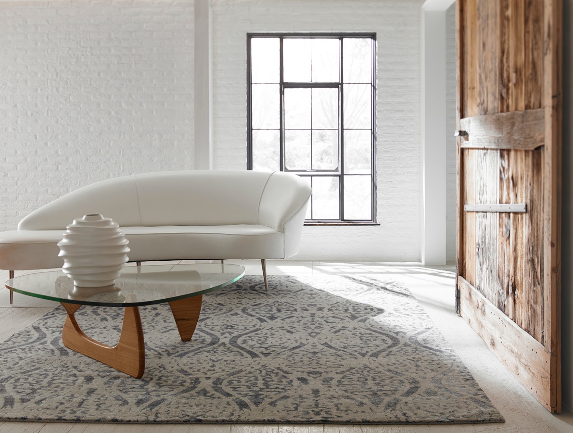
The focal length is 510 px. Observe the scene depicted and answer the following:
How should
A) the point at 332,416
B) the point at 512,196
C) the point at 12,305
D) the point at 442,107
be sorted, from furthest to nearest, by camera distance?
the point at 442,107 → the point at 12,305 → the point at 512,196 → the point at 332,416

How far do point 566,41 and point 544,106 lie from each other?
24 cm

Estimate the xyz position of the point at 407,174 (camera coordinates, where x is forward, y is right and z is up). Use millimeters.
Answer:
(5328, 1259, 432)

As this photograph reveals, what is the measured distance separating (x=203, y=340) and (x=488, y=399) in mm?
1357

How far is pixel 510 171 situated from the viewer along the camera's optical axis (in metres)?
2.29

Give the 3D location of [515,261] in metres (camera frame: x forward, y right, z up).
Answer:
(2.21, 0.99, -0.19)

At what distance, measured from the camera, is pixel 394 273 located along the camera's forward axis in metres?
4.58

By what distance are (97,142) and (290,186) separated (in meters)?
2.53

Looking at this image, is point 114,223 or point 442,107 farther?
point 442,107

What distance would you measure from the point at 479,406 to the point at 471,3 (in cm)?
221

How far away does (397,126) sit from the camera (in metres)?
5.30

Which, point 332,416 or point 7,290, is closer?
point 332,416

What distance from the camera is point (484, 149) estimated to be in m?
2.70

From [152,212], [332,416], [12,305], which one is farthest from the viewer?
[152,212]

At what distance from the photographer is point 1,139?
5371mm

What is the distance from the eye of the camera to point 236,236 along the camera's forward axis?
3.53 metres

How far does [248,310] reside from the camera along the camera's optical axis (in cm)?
325

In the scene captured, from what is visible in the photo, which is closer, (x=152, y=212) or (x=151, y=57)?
(x=152, y=212)

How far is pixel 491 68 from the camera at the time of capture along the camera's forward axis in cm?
256

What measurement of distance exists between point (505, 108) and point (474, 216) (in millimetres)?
695

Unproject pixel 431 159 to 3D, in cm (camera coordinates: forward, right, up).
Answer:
(504, 143, 56)

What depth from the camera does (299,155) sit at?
551 centimetres

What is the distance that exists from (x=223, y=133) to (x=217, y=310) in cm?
259
